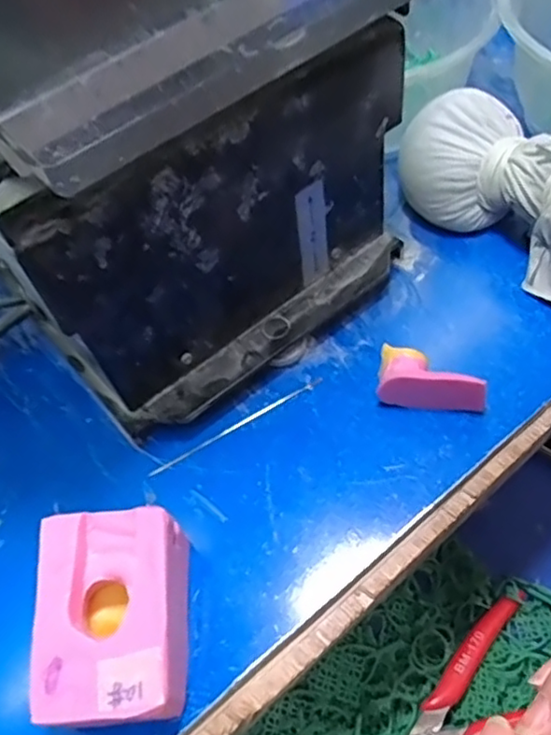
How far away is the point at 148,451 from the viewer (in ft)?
0.93

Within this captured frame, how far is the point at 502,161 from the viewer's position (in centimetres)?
29.8

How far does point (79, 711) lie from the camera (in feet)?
0.65

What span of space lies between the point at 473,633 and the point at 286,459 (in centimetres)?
16.4

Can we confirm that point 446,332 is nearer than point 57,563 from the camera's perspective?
No

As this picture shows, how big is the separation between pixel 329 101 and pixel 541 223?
0.378ft

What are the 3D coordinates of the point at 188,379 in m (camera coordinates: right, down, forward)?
(-0.037, 0.008, 0.284)

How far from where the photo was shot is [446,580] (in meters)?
0.35

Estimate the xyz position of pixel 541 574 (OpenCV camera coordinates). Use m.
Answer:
(0.162, 0.126, 0.359)

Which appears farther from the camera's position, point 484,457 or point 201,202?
point 484,457

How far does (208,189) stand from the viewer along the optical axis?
22.8 cm

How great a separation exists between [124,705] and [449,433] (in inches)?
6.46

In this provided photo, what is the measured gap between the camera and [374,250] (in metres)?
0.31

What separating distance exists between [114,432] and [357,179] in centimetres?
15.3

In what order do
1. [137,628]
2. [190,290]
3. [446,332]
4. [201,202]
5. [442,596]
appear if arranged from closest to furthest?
1. [137,628]
2. [201,202]
3. [190,290]
4. [446,332]
5. [442,596]

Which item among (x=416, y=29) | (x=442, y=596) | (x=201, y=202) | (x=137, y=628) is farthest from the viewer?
(x=416, y=29)

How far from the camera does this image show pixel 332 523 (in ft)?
0.82

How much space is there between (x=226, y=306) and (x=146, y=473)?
79 millimetres

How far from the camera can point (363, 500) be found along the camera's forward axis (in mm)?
255

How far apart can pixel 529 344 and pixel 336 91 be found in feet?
0.45

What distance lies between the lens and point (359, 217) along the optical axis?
11.78 inches

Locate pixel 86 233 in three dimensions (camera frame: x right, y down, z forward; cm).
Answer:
(-5.6, -3.8, 20.9)

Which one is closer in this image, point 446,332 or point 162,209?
point 162,209
